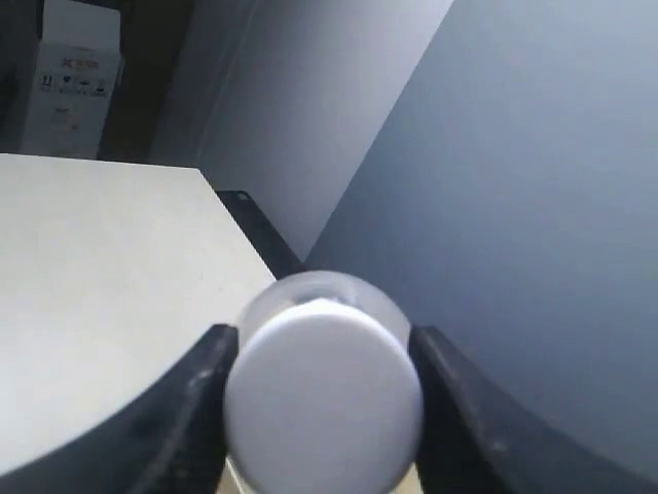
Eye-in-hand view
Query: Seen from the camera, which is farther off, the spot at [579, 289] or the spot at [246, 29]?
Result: spot at [246, 29]
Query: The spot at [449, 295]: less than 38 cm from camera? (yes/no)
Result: no
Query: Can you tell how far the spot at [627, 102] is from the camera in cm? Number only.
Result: 60.7
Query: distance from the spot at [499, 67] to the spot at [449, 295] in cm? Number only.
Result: 34.0
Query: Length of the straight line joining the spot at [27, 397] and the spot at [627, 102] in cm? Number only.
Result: 69.4
